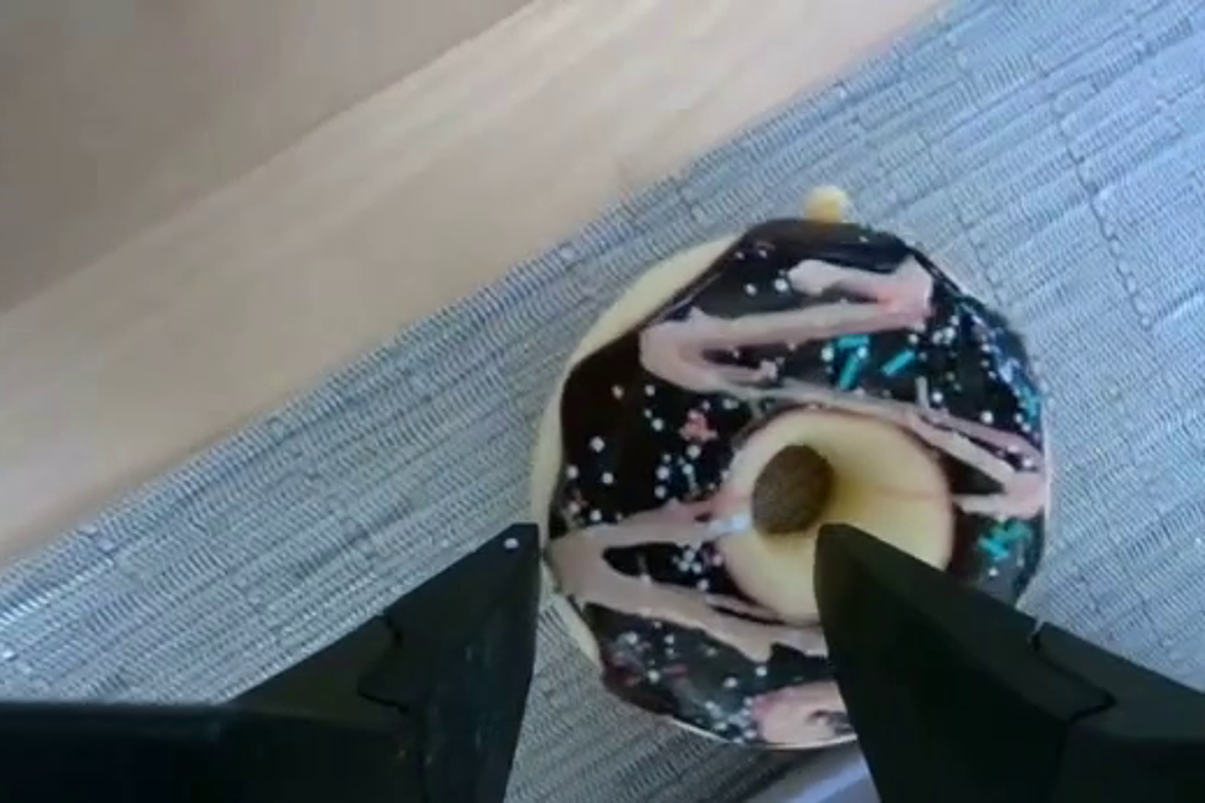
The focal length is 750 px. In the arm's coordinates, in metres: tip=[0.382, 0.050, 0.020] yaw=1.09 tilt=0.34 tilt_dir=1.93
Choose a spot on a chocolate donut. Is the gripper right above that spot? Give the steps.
Chocolate donut: at (790, 474)
Where the gripper would land: (656, 555)
Gap right in the image ≈ 0.023 m
Gap up in the image ≈ 0.010 m
Image right, in the arm's axes = (cos(yaw), sin(yaw)) = (cos(1.09), sin(1.09)) = (0.462, 0.887)
Image up, in the arm's axes = (-sin(yaw), cos(yaw)) = (-0.887, 0.462)
Move = gap right × image right + gap up × image up = 0.023 × (0.462, 0.887) + 0.010 × (-0.887, 0.462) = (0.002, 0.025) m
New position = tip + move = (0.382, 0.050) + (0.002, 0.025) = (0.384, 0.075) m
Distance to move = √(0.002² + 0.025²) = 0.025 m
Lined up (within 0.02 m)? 0.025 ≥ 0.02, so no
